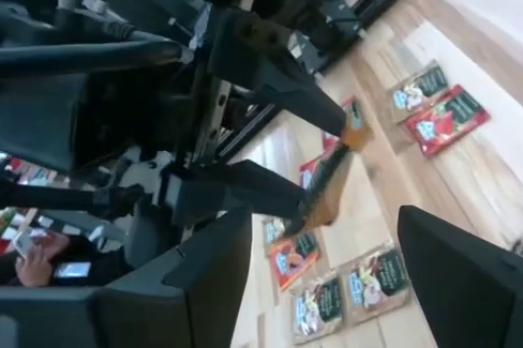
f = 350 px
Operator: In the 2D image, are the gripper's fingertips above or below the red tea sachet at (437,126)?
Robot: below
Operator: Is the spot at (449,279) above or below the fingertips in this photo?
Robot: below
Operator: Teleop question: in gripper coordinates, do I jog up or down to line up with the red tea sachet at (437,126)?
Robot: down
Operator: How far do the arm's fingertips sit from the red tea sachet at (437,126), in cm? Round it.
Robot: 32
